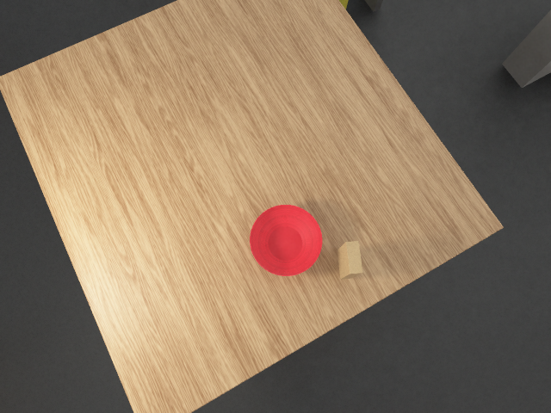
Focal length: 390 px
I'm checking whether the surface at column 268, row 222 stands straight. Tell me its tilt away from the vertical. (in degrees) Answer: 46
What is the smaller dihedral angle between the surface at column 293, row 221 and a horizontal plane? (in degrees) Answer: 39
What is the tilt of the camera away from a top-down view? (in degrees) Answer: 16
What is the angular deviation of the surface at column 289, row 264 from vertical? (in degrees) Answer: 51
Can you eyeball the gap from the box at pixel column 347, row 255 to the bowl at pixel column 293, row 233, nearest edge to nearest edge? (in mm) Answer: 50
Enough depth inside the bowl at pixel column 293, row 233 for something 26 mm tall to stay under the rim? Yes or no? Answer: Yes
